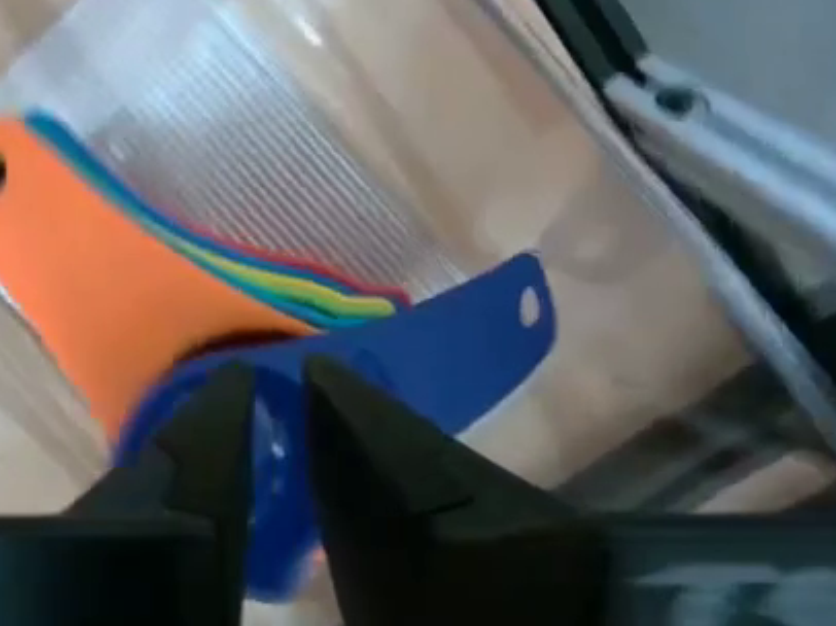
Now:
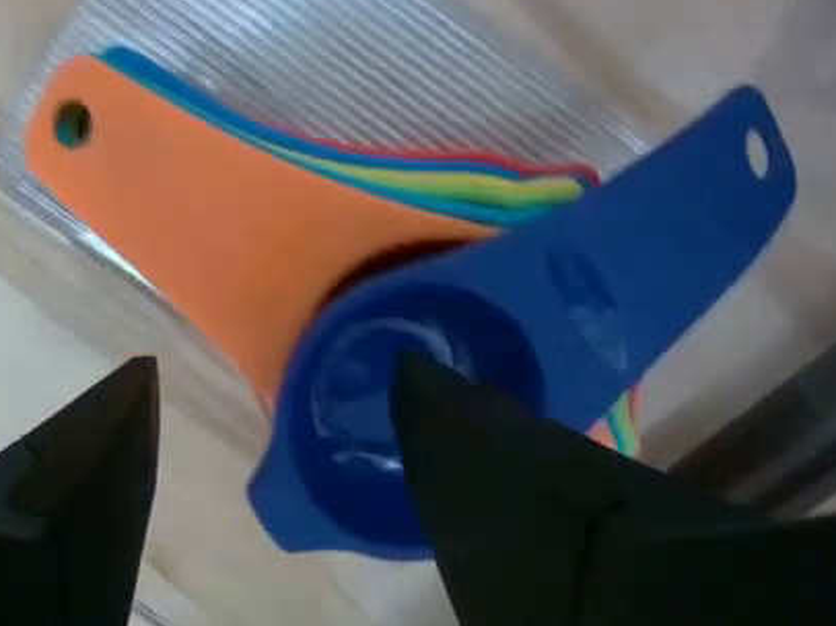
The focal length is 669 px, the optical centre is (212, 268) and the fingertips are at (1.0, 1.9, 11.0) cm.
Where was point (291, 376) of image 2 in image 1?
[135, 419]
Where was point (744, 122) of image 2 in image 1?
[523, 281]
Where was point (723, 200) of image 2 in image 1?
[496, 337]
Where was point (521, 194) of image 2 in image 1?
[347, 306]
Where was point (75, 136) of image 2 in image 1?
out of view
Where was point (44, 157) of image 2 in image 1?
out of view
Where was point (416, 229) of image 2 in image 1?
[261, 319]
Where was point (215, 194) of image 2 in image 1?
[95, 255]
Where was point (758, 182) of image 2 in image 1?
[525, 328]
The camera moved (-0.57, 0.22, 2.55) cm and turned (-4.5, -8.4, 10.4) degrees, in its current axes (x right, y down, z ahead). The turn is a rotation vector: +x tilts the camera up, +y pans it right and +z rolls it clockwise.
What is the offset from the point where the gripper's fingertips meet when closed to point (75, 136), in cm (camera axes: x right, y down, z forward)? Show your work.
In image 1: out of view, so can't triangulate
Depth by eye ≈ 14.4 cm
Right of the camera = (x − centre x) × depth ÷ focal length = (75 − 212) × 14.4 ÷ 669 = -2.9 cm
Down from the camera = (y − centre y) × depth ÷ focal length = (136 − 268) × 14.4 ÷ 669 = -2.8 cm
From the fingertips = (right, down, depth) − fingertips = (-2.9, -2.8, 14.4) − (1.0, 1.9, 11.0) = (-3.9, -4.7, 3.4) cm
Would closing now pinch that exact spot? no
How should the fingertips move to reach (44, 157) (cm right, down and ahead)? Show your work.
In image 1: out of view, so can't triangulate
Depth by eye ≈ 14.4 cm
Right of the camera = (x − centre x) × depth ÷ focal length = (44 − 212) × 14.4 ÷ 669 = -3.6 cm
Down from the camera = (y − centre y) × depth ÷ focal length = (157 − 268) × 14.4 ÷ 669 = -2.4 cm
From the fingertips = (right, down, depth) − fingertips = (-3.6, -2.4, 14.4) − (1.0, 1.9, 11.0) = (-4.6, -4.3, 3.4) cm
Would closing now pinch that exact spot? no
